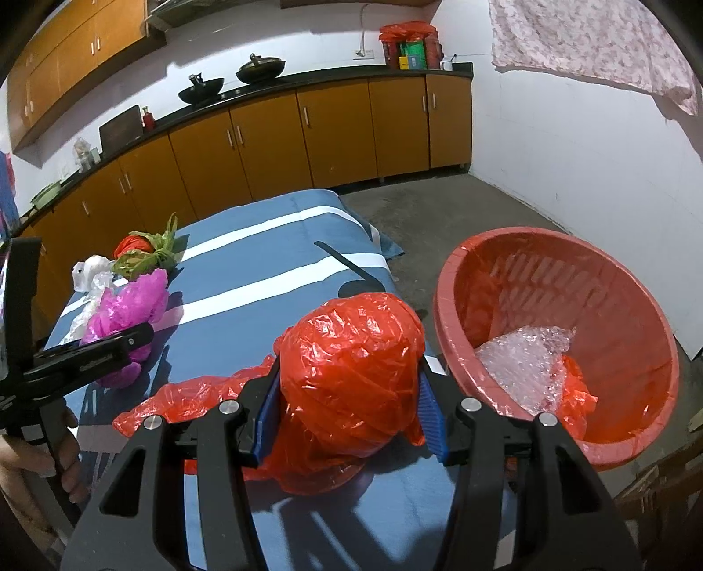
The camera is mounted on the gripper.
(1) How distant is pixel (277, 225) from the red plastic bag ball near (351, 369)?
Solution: 297 millimetres
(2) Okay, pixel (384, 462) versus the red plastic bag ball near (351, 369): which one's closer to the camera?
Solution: the red plastic bag ball near (351, 369)
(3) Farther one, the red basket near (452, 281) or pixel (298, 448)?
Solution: the red basket near (452, 281)
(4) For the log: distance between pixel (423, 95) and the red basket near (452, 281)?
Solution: 1674 millimetres
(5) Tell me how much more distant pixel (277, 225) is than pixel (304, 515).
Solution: 243 millimetres
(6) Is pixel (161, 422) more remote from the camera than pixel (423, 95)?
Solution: no
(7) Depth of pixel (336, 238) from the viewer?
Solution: 297 millimetres
